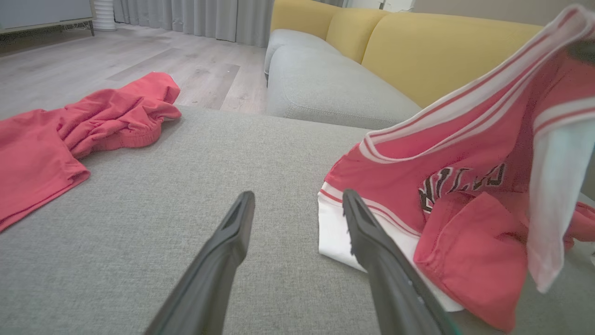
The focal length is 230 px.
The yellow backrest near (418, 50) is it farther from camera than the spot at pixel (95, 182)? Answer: yes
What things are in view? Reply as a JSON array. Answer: ["red garment with white trim", "red cloth", "grey and yellow sofa", "grey curtain", "wood-look floor", "gripper fingers"]
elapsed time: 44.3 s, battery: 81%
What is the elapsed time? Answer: 44.3 s
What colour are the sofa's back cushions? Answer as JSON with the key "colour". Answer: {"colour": "yellow"}
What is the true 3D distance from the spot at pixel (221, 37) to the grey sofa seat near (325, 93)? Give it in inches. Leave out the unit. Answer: 132.1
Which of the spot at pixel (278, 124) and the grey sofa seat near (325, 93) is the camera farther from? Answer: grey sofa seat near (325, 93)
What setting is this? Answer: A living room with a sofa
